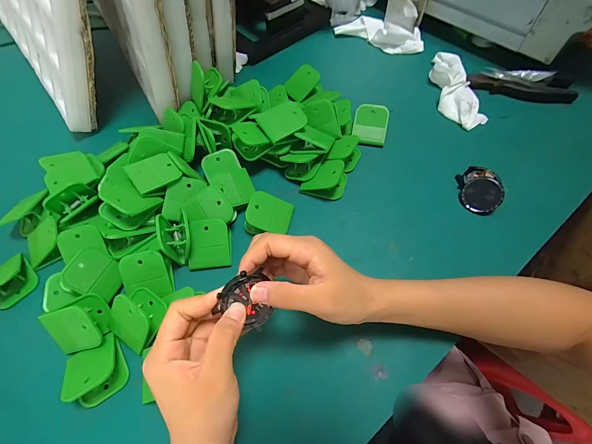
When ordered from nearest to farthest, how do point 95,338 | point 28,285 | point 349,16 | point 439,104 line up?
point 95,338 → point 28,285 → point 439,104 → point 349,16

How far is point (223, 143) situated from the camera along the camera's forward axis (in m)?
0.408

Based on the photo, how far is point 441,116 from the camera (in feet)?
1.421

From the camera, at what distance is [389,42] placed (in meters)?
0.507

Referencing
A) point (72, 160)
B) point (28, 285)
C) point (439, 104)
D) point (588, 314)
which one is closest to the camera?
point (588, 314)

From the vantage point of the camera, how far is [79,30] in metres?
0.358

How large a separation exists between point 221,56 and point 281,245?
358 millimetres

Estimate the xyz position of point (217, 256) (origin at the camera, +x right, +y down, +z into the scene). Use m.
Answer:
(-0.090, 0.040, 0.334)

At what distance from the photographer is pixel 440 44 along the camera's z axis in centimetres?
50.4

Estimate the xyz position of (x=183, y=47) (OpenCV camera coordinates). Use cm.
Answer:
(-14.9, -23.2, 38.6)

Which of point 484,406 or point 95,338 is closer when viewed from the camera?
point 95,338

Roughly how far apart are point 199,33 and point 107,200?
27.2cm

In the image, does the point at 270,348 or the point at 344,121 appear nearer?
the point at 270,348

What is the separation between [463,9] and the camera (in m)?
0.482

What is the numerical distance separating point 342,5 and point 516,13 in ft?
0.910

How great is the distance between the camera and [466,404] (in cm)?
39.7

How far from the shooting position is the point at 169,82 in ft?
1.304

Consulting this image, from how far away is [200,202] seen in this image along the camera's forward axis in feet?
1.120

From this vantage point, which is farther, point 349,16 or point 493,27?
point 349,16

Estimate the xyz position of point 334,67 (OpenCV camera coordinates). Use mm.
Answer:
(70, -276, 520)

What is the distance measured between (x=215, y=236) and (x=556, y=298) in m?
0.331

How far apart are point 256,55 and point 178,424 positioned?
53.5 cm

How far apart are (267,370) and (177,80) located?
0.391 meters
